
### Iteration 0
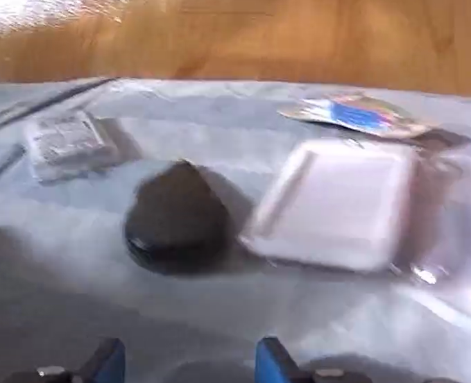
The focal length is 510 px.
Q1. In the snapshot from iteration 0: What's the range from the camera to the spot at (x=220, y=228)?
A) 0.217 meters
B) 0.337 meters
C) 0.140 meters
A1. A) 0.217 meters


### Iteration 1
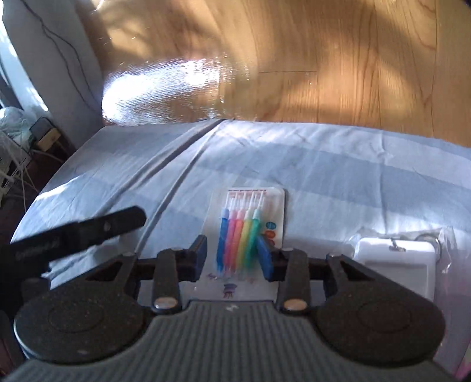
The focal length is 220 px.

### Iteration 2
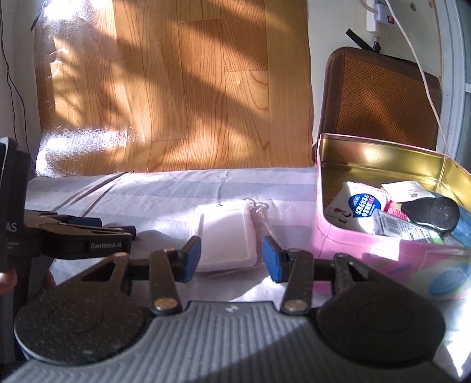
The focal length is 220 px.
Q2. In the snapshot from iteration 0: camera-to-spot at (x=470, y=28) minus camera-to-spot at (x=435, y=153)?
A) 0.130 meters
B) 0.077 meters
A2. A) 0.130 meters

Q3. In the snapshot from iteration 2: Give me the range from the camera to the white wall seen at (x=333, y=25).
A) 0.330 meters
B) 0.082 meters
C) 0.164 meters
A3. A) 0.330 meters

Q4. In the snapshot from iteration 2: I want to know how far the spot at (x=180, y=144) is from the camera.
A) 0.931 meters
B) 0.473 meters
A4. B) 0.473 meters

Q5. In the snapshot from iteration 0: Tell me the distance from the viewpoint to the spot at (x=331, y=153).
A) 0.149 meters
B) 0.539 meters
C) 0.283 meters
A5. C) 0.283 meters

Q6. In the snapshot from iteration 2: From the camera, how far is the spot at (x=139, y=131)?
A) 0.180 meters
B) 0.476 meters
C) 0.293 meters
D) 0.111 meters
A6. B) 0.476 meters

